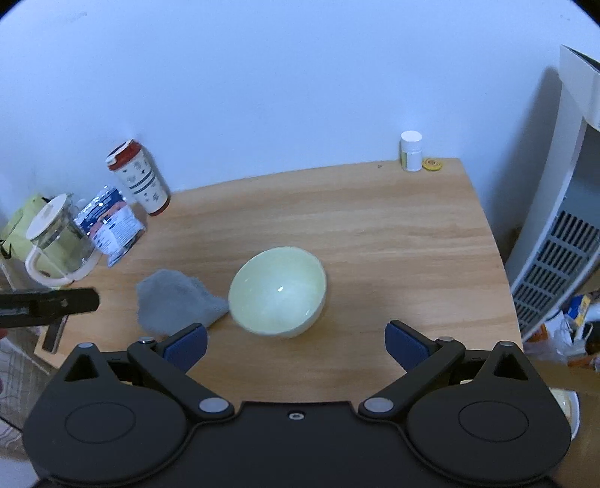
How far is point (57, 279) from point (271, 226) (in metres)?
0.61

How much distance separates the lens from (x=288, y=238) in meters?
0.43

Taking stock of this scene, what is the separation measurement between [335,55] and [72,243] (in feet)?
2.34

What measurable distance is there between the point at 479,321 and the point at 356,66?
39.6 cm

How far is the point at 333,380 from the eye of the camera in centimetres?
28.8

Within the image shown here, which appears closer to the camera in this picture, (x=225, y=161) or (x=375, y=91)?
(x=375, y=91)

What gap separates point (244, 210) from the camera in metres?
0.50

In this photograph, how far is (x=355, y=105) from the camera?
405mm

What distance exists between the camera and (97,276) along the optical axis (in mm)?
530

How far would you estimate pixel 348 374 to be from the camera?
0.944 ft

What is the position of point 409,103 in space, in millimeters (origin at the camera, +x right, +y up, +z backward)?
(179, 261, -378)

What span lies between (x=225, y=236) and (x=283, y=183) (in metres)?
0.15

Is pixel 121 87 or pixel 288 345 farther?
pixel 121 87

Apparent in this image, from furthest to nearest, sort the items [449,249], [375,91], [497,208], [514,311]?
[497,208] → [375,91] → [449,249] → [514,311]

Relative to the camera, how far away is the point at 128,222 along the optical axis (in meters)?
0.54

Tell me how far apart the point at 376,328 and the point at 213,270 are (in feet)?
0.87

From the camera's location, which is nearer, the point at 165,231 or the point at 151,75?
the point at 151,75

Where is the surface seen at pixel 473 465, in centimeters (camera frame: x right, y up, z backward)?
(3.2, -3.7, -3.4)

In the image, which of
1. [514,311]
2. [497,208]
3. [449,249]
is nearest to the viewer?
[514,311]

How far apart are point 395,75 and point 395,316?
356mm

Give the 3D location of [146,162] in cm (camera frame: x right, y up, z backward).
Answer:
(-33.2, 21.8, -51.6)

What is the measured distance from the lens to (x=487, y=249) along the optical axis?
321 millimetres

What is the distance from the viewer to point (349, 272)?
0.36 meters
